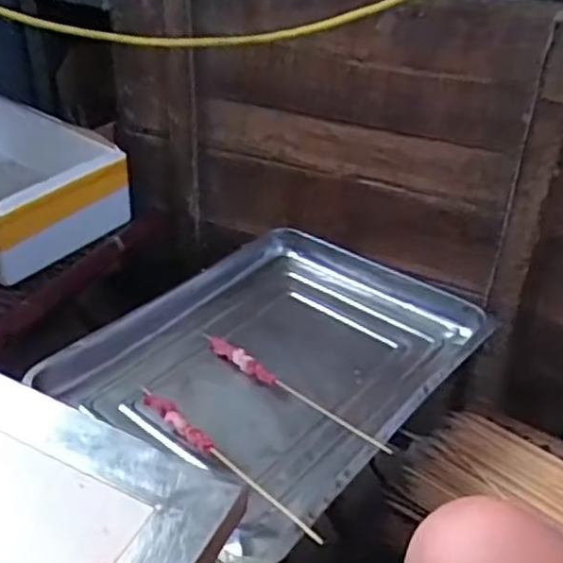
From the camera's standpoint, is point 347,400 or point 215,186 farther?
point 215,186

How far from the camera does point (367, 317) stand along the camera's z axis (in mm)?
872

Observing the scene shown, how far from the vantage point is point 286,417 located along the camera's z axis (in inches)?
28.08

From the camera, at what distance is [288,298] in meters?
0.893

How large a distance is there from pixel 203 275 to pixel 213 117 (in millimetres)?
246

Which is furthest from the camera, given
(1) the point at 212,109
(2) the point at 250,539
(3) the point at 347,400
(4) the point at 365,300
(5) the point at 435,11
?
(1) the point at 212,109

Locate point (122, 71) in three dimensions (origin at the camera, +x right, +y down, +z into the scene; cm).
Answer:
(-23.4, -30.9, 100.8)

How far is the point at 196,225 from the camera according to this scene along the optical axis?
3.649ft

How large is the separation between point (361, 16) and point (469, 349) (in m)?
0.395

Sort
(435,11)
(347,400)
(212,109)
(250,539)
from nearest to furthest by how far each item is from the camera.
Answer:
(250,539) → (347,400) → (435,11) → (212,109)

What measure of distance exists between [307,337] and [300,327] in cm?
1.8

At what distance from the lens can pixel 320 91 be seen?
915mm

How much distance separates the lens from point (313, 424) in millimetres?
691

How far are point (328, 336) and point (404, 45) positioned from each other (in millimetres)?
361

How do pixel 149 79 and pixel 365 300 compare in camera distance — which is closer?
pixel 365 300

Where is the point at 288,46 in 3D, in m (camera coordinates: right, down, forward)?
(0.009, -0.301, 0.885)

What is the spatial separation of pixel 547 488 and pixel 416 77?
0.489 m

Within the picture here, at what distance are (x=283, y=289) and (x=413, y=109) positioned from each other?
11.04 inches

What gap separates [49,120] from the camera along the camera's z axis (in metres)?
1.076

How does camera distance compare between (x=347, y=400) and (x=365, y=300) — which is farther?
(x=365, y=300)

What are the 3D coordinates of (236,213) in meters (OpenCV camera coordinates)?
(-0.070, -0.105, 1.083)

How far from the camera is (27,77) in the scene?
116.4 cm

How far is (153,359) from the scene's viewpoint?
78.5 centimetres
